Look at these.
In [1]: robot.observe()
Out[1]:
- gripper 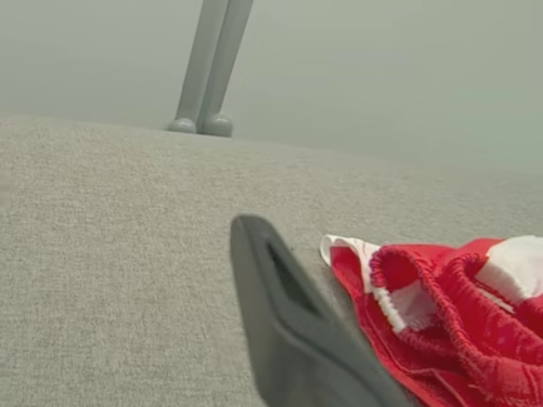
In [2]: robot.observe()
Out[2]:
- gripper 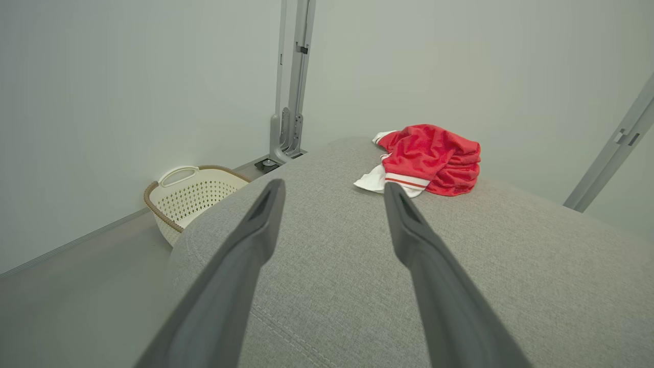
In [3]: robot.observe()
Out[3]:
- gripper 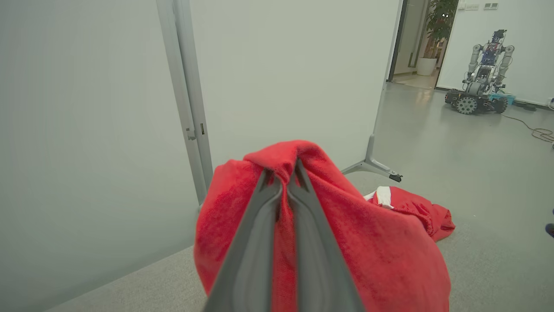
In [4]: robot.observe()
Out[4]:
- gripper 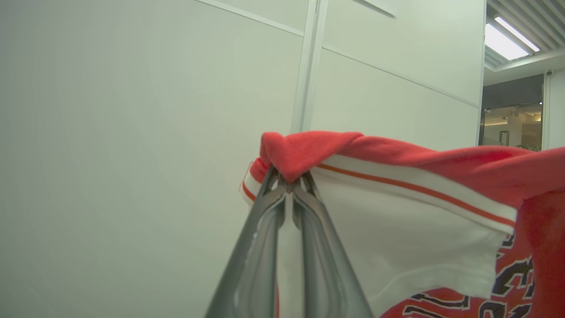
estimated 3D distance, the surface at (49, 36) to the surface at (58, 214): 0.409 meters
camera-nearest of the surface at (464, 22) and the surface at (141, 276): The surface at (141, 276)
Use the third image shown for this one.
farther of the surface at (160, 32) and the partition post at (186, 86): The partition post at (186, 86)
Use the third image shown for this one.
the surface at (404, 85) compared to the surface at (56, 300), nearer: The surface at (56, 300)
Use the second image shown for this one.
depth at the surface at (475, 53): 0.674 meters
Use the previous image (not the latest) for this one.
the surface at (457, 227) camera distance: 0.421 meters
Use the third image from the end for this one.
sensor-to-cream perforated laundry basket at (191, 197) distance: 0.713 meters
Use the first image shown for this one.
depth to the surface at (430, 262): 0.286 meters
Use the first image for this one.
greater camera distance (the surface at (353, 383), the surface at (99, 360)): The surface at (99, 360)
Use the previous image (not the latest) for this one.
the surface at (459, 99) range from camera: 2.548 meters
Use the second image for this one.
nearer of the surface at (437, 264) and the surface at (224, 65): The surface at (437, 264)
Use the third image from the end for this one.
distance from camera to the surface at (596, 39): 0.546 meters
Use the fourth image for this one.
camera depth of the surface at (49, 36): 0.451 meters
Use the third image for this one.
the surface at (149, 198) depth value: 0.574 meters
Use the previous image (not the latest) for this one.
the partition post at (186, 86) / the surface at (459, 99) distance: 3.237 meters
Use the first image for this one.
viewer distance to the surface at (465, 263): 0.284 meters
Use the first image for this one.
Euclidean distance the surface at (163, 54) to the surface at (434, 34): 0.354 meters
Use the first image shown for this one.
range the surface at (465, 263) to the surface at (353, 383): 0.218 meters
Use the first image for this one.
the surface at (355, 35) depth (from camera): 0.824 meters
